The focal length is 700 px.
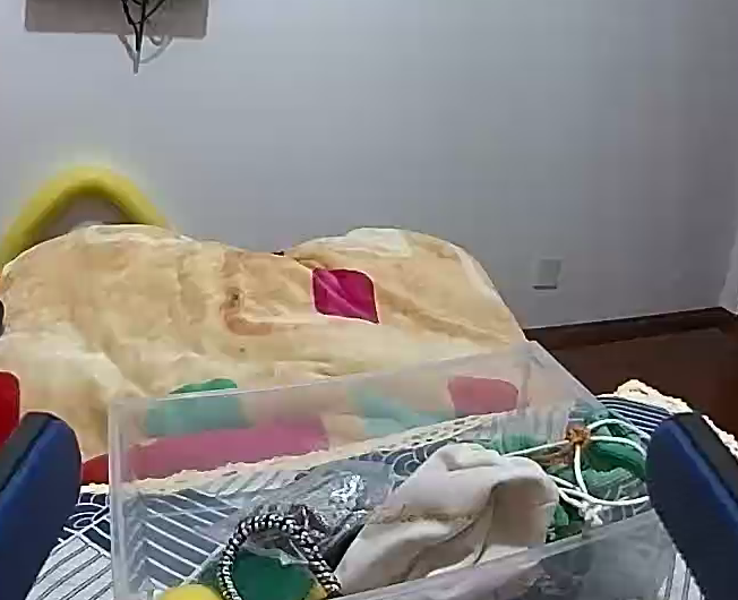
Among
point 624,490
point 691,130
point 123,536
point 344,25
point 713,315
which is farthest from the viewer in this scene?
point 713,315

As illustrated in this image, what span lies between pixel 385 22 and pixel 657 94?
933 millimetres

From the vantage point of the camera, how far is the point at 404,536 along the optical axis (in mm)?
285

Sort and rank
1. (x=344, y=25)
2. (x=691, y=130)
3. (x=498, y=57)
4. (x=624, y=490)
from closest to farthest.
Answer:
(x=624, y=490) → (x=344, y=25) → (x=498, y=57) → (x=691, y=130)

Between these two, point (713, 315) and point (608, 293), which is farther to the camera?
point (713, 315)

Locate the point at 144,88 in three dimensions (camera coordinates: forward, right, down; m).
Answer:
(1.465, -0.511, -0.470)

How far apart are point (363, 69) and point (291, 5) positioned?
9.49 inches

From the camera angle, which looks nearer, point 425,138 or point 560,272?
point 425,138

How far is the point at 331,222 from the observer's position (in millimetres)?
1754

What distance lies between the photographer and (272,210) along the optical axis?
5.535 ft

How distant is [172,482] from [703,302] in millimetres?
2418

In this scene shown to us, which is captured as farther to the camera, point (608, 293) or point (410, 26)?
point (608, 293)

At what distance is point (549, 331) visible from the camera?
7.040ft

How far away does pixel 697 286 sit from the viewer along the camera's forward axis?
7.704 feet

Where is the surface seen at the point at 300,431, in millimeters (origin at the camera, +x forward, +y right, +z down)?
(407, -40, 79)

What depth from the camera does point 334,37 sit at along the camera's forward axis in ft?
5.141

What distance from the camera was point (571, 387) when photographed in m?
0.389

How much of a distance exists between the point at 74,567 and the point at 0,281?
596mm

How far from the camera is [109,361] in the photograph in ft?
2.389

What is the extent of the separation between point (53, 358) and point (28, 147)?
94.3 cm

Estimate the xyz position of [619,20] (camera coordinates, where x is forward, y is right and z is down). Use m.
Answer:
(1.810, 0.734, -0.795)

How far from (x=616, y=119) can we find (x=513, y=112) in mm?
372

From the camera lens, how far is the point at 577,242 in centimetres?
205.7
